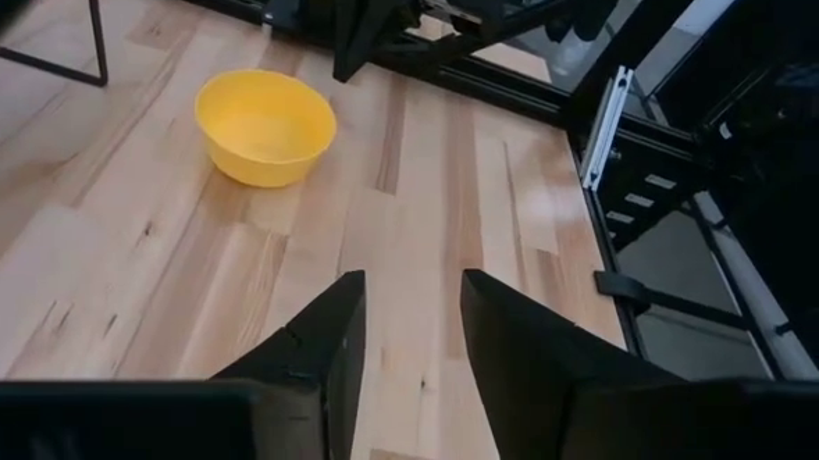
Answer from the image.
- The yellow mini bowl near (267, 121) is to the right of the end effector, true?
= no
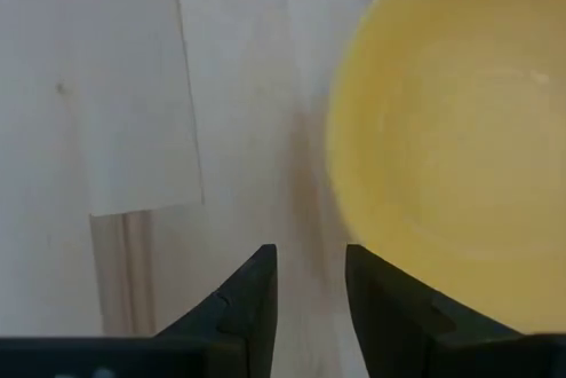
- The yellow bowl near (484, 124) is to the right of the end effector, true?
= yes
